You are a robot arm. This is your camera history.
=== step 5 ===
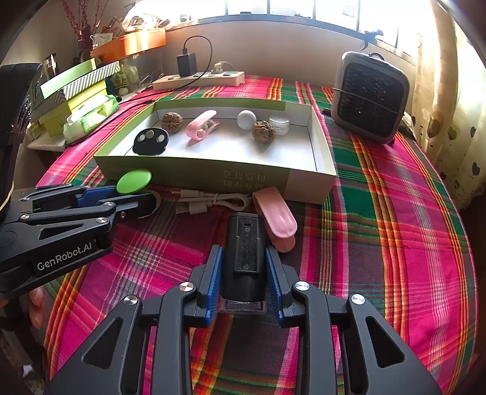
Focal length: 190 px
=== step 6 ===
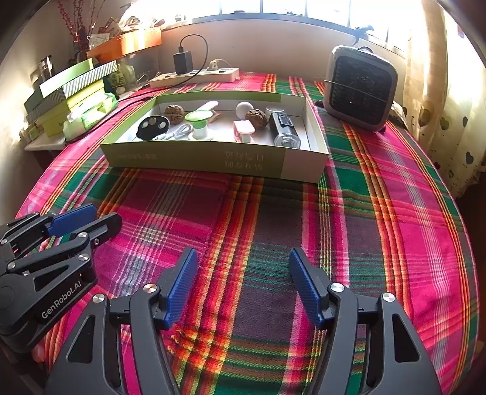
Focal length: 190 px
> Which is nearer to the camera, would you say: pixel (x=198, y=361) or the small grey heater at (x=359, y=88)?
pixel (x=198, y=361)
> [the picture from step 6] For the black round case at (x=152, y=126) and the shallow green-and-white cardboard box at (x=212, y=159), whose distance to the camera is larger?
the black round case
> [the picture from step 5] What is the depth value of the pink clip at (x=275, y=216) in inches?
4.9 in
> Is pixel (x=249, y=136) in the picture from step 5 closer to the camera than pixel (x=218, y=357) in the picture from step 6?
no
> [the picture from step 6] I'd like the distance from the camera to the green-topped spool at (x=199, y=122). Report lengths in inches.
7.6 in
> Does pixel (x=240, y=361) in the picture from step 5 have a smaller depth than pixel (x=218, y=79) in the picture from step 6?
yes
